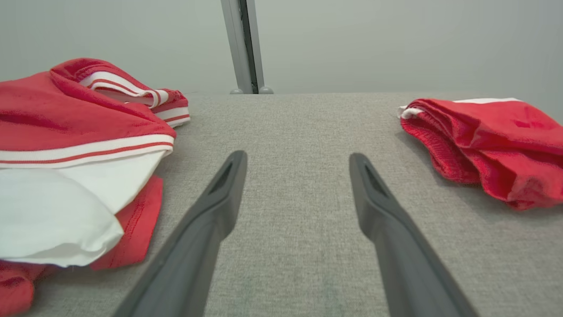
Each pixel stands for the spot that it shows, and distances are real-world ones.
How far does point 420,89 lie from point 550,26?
0.998 feet

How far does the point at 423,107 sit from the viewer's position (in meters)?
0.229

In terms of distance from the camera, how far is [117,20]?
59.9 cm

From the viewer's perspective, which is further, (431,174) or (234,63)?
(234,63)

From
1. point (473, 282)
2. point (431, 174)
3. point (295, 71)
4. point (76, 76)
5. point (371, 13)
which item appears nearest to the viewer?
point (473, 282)

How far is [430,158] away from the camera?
0.748ft

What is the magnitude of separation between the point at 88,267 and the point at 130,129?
4.05 inches

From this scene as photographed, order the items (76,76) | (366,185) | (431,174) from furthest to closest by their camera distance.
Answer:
(76,76), (431,174), (366,185)

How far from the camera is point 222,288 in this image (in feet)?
0.513

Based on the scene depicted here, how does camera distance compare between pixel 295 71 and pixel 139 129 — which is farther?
pixel 295 71

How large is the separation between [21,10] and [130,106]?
67.7 centimetres

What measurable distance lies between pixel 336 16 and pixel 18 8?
740mm

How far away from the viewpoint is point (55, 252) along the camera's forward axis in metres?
0.141

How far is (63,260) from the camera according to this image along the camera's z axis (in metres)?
0.141

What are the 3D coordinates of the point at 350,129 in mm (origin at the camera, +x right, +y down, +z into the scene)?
(75, -32, 276)

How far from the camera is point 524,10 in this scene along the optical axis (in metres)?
0.492

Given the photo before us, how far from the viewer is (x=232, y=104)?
1.162ft

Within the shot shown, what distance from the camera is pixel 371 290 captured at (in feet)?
0.483

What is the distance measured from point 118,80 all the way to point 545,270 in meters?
0.364

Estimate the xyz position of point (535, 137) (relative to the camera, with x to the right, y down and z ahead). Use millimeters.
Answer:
(172, -14, 160)

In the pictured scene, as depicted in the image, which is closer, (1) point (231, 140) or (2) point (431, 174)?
(2) point (431, 174)

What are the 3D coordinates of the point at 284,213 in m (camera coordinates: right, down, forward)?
(0.003, 0.040, 0.193)

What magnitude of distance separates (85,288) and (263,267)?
10.7cm
